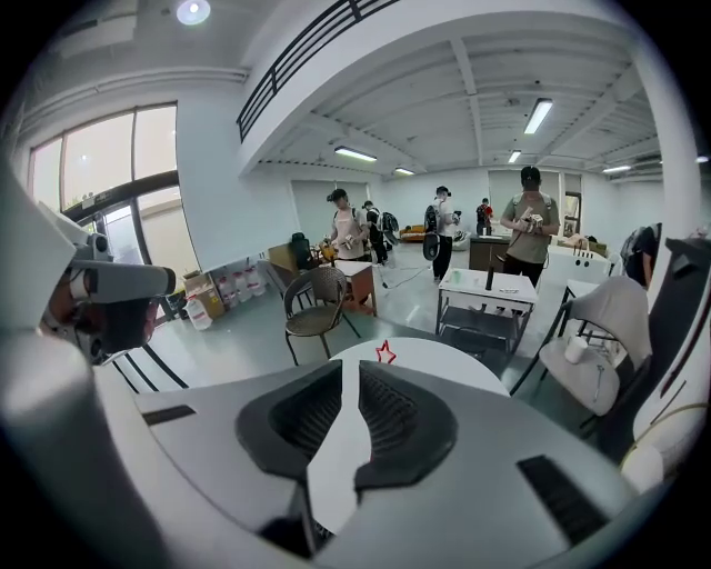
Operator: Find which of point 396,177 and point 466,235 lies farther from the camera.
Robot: point 396,177
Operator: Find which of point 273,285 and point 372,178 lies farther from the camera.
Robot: point 372,178
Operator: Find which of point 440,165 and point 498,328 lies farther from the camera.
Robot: point 440,165
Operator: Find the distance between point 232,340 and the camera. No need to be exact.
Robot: 180 cm
